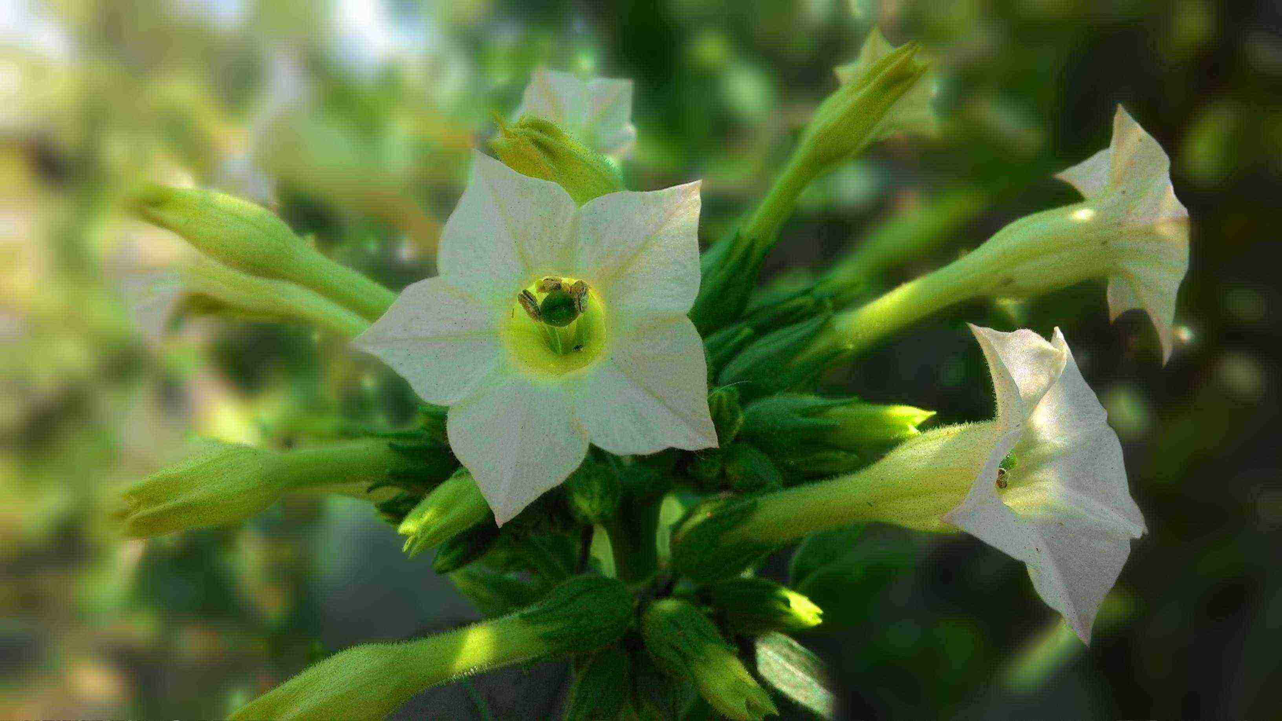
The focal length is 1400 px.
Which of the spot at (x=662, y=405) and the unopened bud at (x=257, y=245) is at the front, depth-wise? The spot at (x=662, y=405), it seems.
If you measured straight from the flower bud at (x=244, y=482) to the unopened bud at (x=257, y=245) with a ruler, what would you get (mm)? Around 33 millimeters.
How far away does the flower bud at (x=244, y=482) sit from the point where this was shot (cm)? The camera is 17.8 centimeters from the flower bud at (x=244, y=482).
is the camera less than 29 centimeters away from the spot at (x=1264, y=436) yes
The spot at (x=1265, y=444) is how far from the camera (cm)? Around 23.2 centimeters.
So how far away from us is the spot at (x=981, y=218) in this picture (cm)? It's 23.5 centimeters away.
